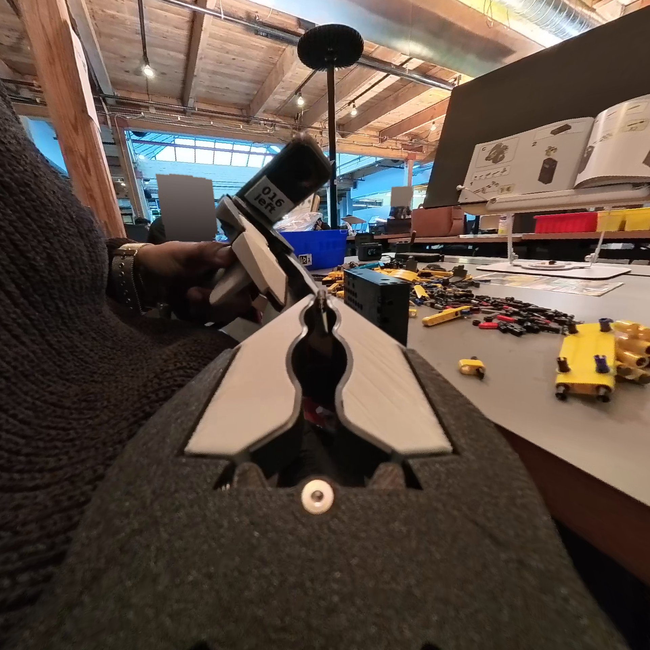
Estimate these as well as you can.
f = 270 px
Operator: how about the small grey pin at pixel <322, 309>, is it farther than 7 centimetres from the camera
Return a boolean.
Robot: True
Operator: depth check: pixel <113, 84> vs pixel <534, 78>, which is farther
Robot: Pixel <113, 84>
Operator: How far from the camera would you say pixel <473, 430> is (cm)?
Robot: 6.9 centimetres
Operator: Depth reading at pixel <368, 347> (cm)?
Robot: 9.7 centimetres
Operator: What is the distance between the camera and pixel <261, 432> (cm)?
Robot: 6.8 centimetres
